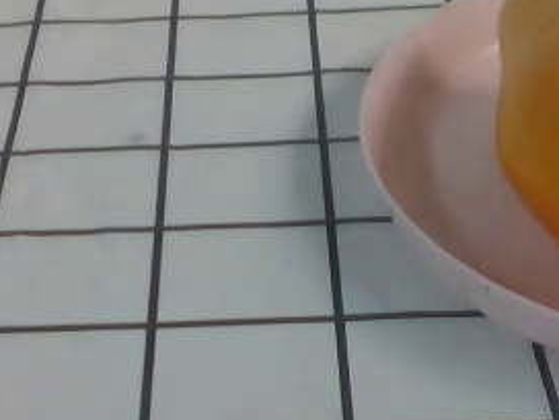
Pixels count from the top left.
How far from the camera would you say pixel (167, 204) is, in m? Around 0.364 meters.
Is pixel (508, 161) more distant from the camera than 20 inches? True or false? False.
